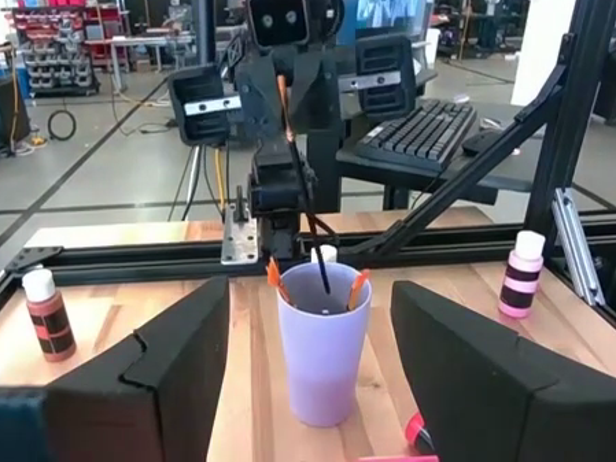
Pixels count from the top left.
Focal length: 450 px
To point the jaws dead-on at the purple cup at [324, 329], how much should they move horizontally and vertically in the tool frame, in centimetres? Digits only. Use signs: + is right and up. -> +3, -14
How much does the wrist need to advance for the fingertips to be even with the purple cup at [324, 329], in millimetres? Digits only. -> 195
